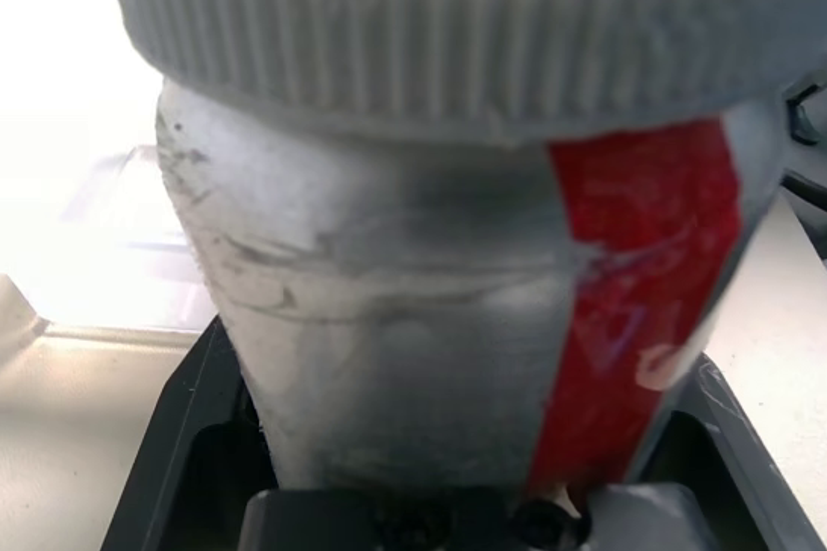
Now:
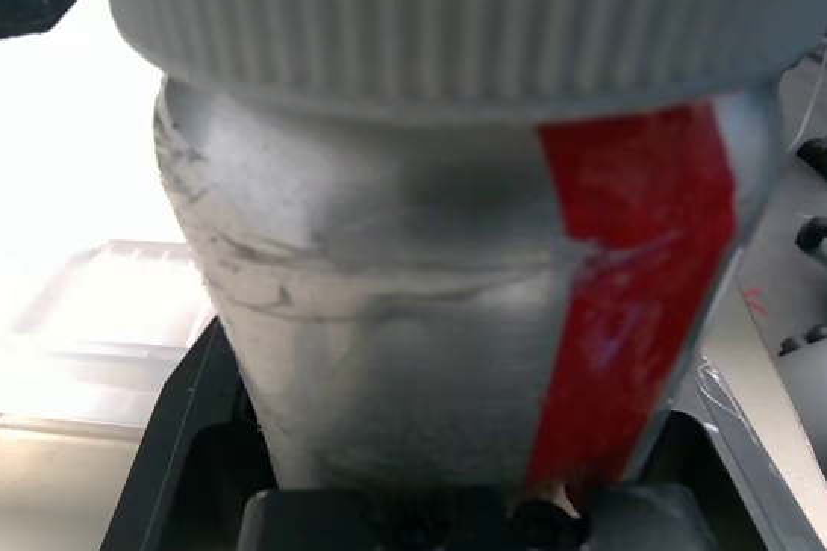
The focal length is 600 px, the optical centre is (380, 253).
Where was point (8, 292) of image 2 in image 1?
[34, 197]
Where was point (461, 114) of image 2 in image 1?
moved
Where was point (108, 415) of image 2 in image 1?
[169, 323]
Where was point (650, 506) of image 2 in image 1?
on the gripper
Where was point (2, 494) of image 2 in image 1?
[59, 404]
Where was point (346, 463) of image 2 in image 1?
on the gripper
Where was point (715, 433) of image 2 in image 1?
on the gripper
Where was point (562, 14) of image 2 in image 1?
moved
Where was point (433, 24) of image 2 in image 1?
moved
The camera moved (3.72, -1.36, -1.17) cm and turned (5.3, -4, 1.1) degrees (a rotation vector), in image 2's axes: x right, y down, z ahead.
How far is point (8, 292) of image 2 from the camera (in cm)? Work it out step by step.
In image 1: (34, 197)
Lens distortion: small
With the camera's turn undone = (34, 197) rotated by (-5.3, 4, -1.1) degrees = (88, 260)
Shift in x = 88 - 8 = 80 px
Pixels from centre = 88 - 380 = -292 px
Depth = (focal length × move right - pixels from centre × move ahead) / shift = (600 × 3.72 - (-292) × (-1.17)) / 80 = (2232 - 341.64) / 80 = 1890.36 / 80 = 23.6 cm
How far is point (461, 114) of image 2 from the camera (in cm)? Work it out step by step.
In image 1: it moved, so can't triangulate
Depth ≈ 4.5 cm
